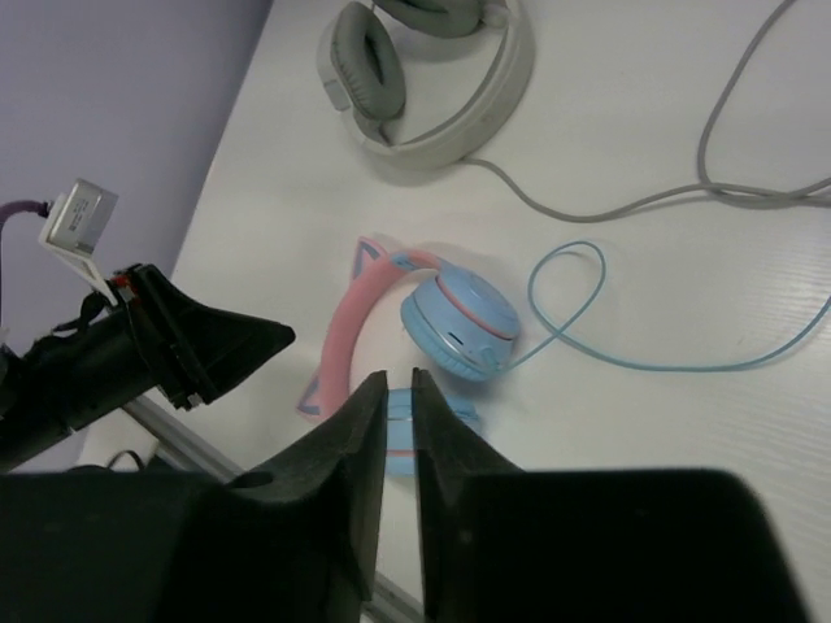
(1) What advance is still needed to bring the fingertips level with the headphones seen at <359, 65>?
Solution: Roughly 376 mm ahead of the tips.
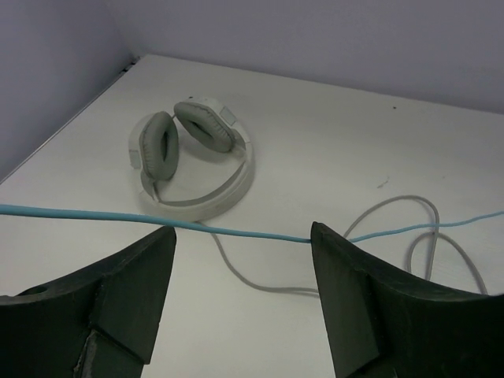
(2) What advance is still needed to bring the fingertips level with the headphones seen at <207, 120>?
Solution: Roughly 292 mm ahead of the tips.
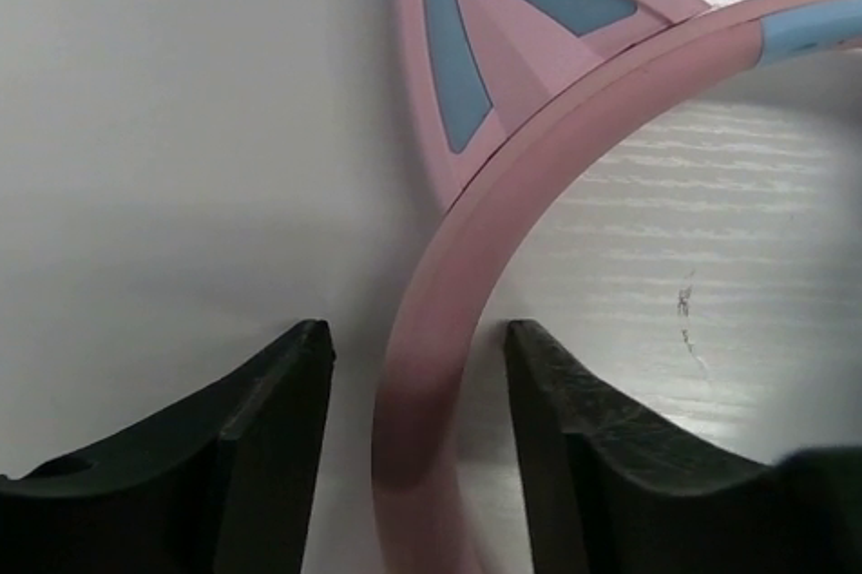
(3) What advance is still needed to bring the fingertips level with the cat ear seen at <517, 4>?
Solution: Roughly 21 mm ahead of the tips.
